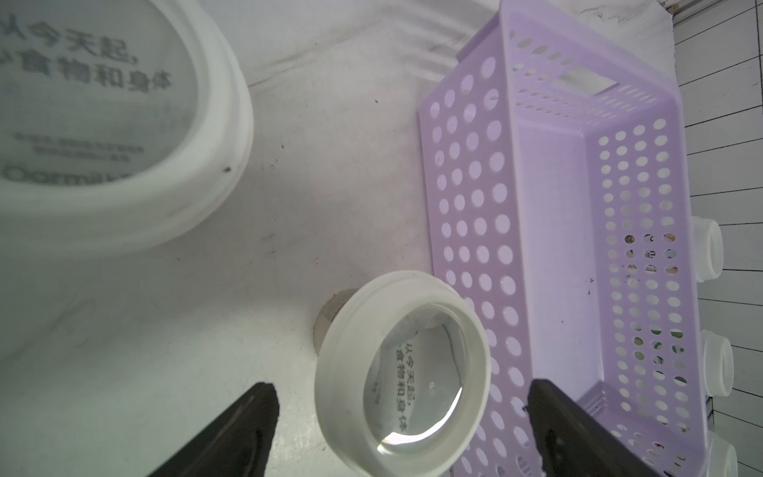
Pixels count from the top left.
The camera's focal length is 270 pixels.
Please give the horizontal and the vertical move that line up the jaws with the lilac basket seen at (552, 121).
[a] left: 15.6cm, down: 6.6cm [b] right: 15.6cm, down: 6.6cm [c] left: 15.6cm, up: 6.6cm [d] right: 15.6cm, up: 6.6cm

d

What is the projected distance from the fingertips to the lilac basket seen at (552, 121) along the approach direction?
[a] 7.1cm [b] 12.5cm [c] 22.0cm

c

